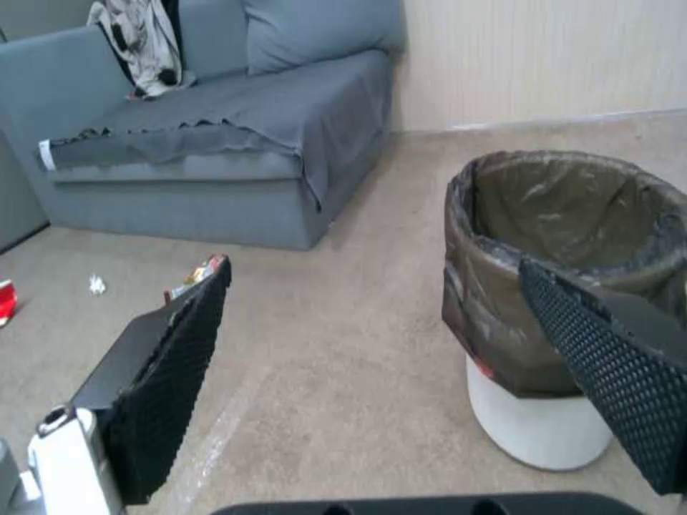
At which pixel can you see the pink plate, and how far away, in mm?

no pink plate visible

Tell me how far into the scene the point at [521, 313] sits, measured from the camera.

384 mm

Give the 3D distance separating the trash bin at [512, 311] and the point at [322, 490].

329 mm

